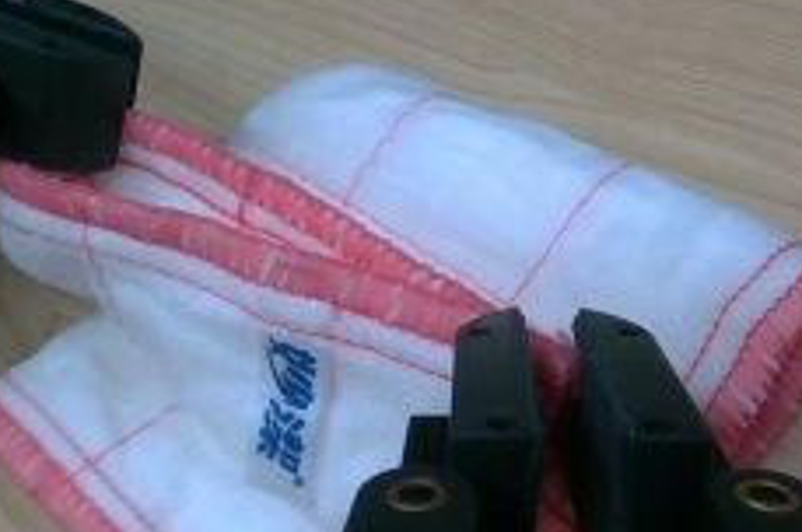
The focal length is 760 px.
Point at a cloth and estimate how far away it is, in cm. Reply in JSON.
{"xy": [288, 253], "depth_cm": 11.8}
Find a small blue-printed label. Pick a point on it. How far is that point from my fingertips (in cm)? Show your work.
Where the fingertips would meet: at (531, 386), depth ≈ 11.2 cm
Small blue-printed label: at (288, 358), depth ≈ 11.7 cm
Forward = object depth − fingertip depth = 11.7 − 11.2 = 0.5 cm
Right of the fingertips ≈ -3.7 cm
Down from the fingertips ≈ -0.4 cm
Total distance = √(forward² + right² + down²) = √(0.5² + (-3.7)² + (-0.4)²) = 3.8 cm
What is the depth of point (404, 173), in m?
0.157
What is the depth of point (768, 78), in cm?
19.0
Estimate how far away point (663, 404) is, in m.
0.080
